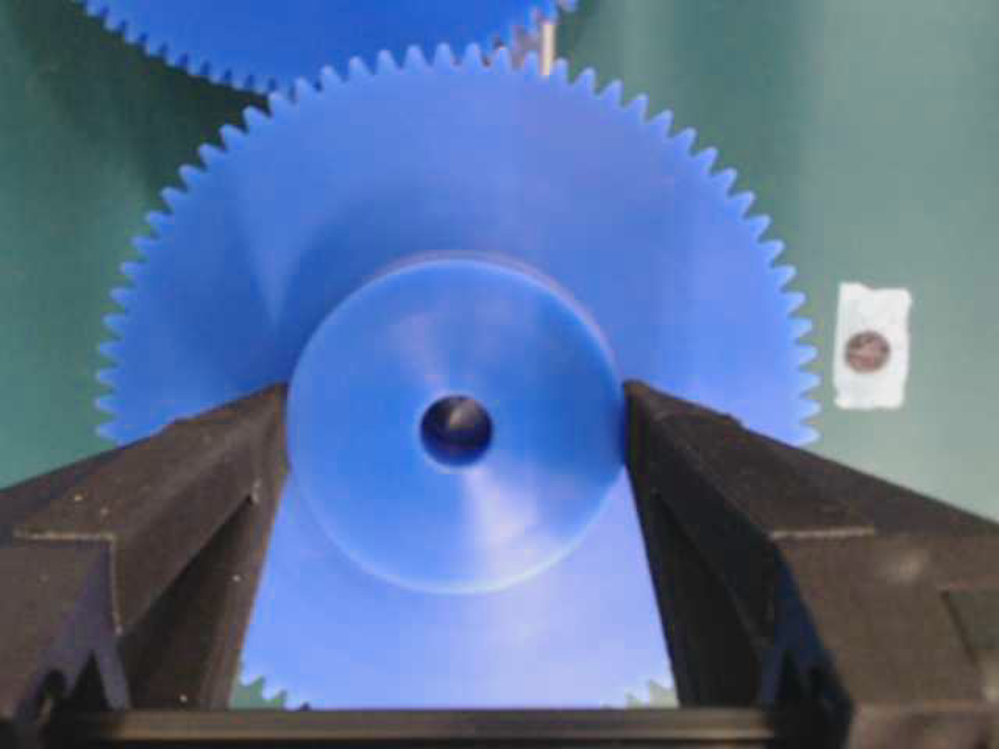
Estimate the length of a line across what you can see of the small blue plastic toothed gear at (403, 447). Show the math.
Physical size ≈ 11.8 cm
Edges: (264, 674), (618, 100)
Size in the image = √((618 − 264)² + (674 − 100)²) = 674 px
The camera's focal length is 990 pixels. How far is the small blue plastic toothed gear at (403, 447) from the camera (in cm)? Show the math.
Distance from the camera = focal length × physical size ÷ size in the image = 990 × 11.8 ÷ 674 = 17.3 cm
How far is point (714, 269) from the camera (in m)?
0.166
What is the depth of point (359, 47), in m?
0.194
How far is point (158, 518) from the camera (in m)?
0.106
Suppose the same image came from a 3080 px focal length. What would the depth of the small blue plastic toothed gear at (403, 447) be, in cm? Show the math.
Distance from the camera = focal length × physical size ÷ size in the image = 3080 × 11.8 ÷ 674 = 53.9 cm
